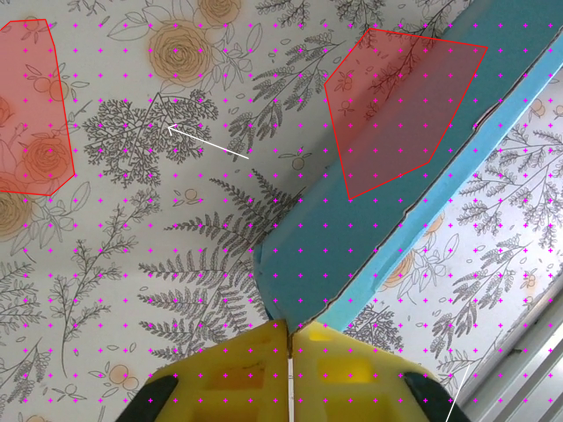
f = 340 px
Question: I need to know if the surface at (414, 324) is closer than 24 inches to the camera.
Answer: Yes.

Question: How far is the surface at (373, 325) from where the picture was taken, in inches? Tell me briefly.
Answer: Looks like 10 inches.

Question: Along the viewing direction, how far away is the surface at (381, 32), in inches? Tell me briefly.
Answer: Close to 9 inches.

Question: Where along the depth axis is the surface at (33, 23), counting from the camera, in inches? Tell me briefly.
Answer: I'd say 8 inches.

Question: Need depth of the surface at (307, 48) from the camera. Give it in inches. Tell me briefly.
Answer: Maybe 9 inches.

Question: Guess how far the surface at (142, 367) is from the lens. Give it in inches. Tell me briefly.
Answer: Somewhere near 9 inches.

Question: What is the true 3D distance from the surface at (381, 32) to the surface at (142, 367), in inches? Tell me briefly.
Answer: Around 11 inches, point to point.

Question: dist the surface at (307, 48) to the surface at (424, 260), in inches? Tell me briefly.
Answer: Looks like 7 inches.

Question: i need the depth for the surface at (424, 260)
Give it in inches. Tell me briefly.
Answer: I'd estimate 10 inches.

